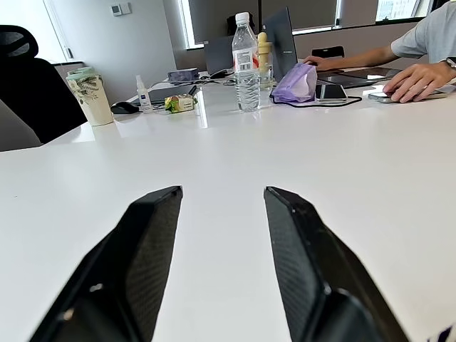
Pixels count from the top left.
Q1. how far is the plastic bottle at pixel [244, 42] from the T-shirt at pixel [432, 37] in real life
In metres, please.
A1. around 0.780 m

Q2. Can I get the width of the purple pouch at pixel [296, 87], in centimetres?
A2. around 10.9 cm

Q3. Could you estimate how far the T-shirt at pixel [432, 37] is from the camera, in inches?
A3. around 30.7 in

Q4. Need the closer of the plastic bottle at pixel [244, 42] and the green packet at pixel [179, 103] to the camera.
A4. the plastic bottle

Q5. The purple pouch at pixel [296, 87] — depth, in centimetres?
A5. around 62.9 cm

